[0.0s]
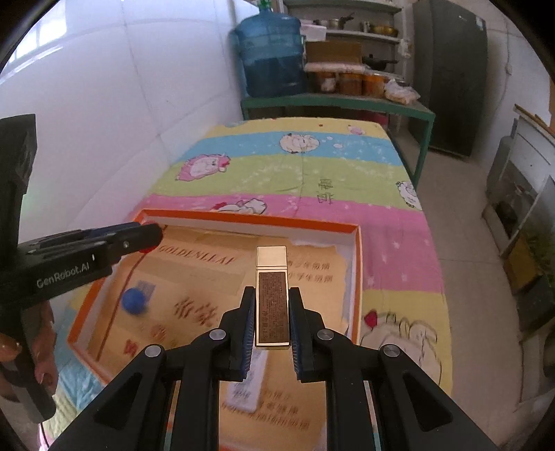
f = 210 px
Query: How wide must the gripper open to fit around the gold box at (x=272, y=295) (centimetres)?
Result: 1.7 centimetres
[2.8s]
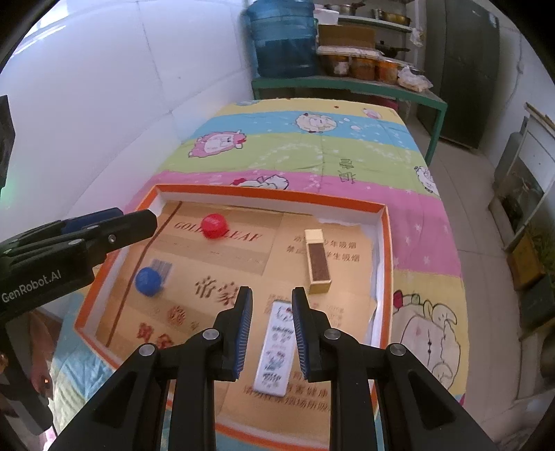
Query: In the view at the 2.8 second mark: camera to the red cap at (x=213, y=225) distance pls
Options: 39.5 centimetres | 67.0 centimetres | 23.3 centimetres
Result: 23.3 centimetres
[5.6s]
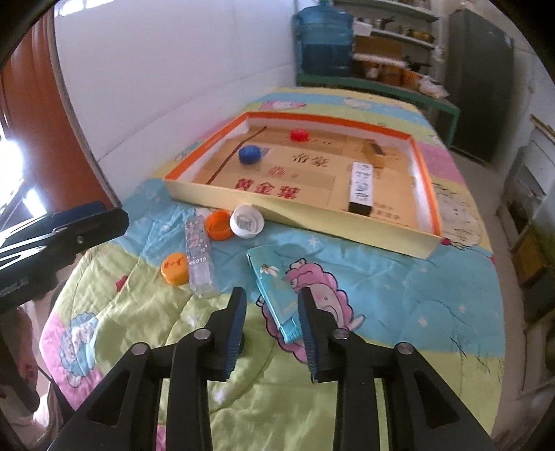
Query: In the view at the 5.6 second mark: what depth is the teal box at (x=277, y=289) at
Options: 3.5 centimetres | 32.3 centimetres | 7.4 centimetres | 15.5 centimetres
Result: 15.5 centimetres
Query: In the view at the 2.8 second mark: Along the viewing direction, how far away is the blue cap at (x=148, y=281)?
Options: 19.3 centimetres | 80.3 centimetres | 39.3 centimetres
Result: 19.3 centimetres
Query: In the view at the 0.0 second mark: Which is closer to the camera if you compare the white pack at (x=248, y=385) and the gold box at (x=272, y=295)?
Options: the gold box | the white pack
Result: the gold box
